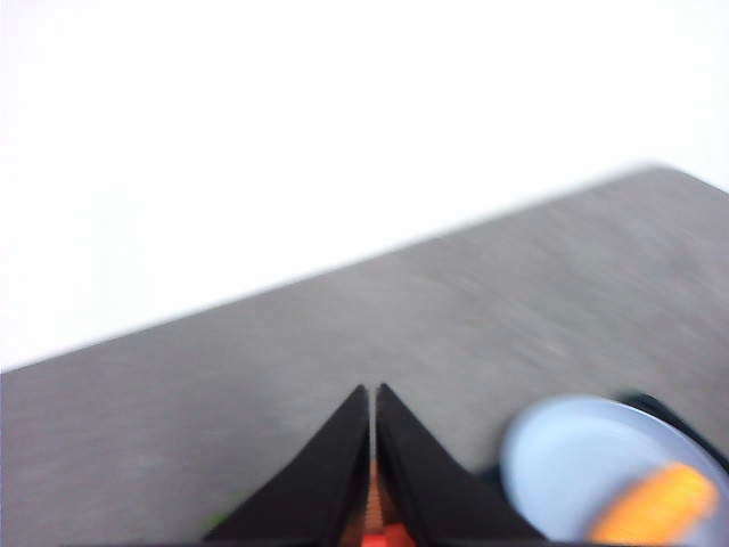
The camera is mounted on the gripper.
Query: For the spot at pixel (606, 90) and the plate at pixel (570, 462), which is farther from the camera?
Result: the spot at pixel (606, 90)
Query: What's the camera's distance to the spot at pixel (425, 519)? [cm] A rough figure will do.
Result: 7 cm
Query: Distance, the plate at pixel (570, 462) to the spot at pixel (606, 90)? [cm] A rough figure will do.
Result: 63 cm
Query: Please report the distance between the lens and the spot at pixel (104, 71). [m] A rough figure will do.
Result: 0.51 m
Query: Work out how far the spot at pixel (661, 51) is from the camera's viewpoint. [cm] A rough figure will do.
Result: 88 cm
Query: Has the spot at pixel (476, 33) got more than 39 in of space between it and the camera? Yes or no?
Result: no
